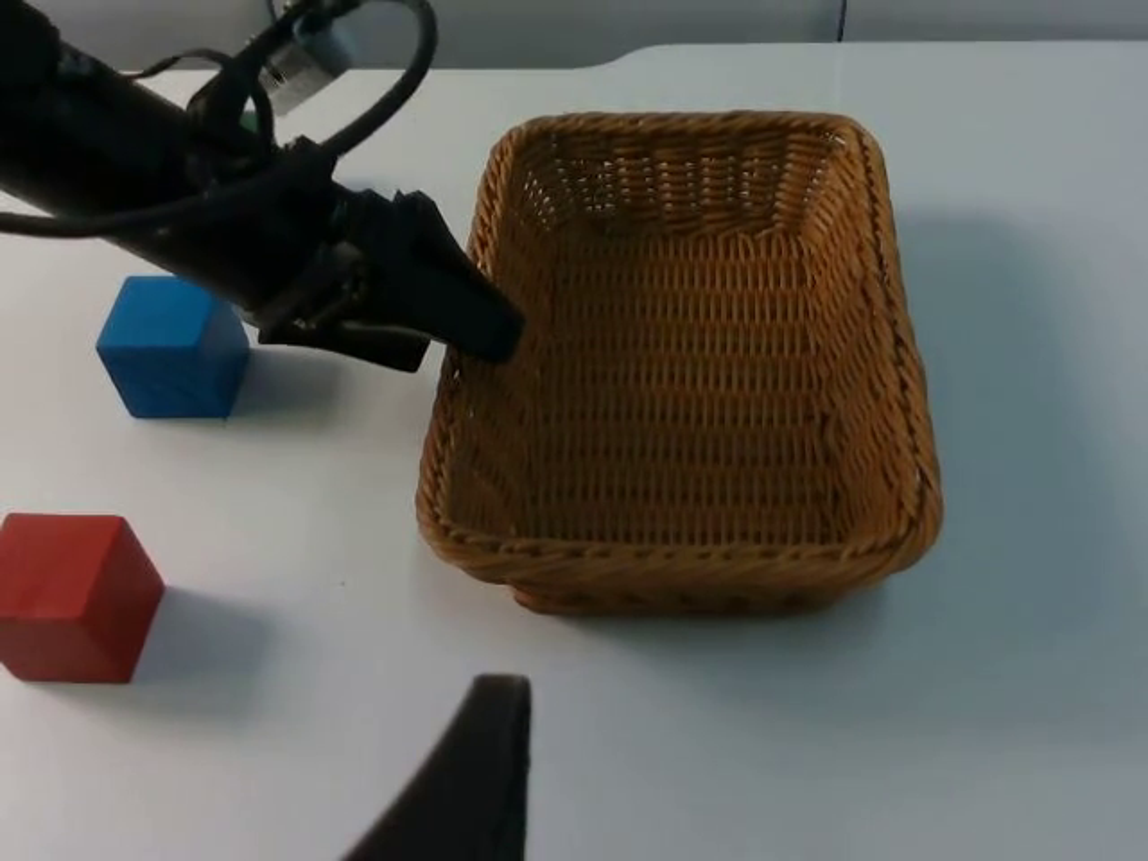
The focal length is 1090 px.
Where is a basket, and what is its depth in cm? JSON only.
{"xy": [684, 357], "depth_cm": 54.5}
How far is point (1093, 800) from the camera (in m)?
0.39
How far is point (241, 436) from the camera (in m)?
0.53
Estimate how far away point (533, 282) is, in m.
0.56
